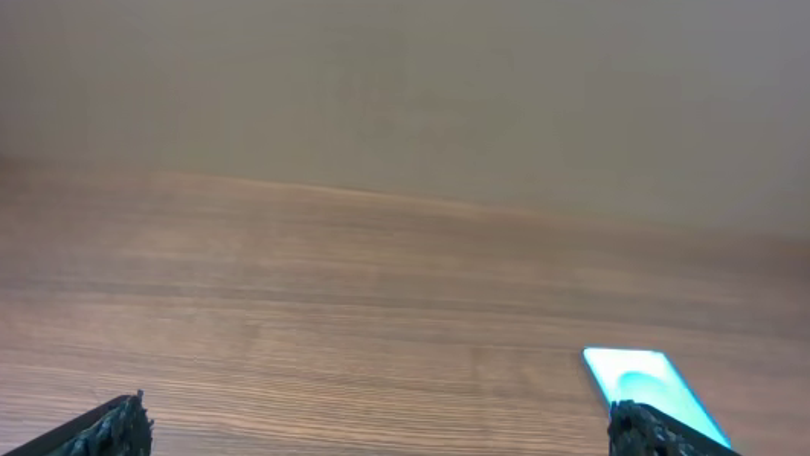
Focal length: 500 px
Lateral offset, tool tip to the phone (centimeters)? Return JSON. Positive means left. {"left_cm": -18.4}
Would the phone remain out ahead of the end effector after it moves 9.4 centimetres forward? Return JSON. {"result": true}
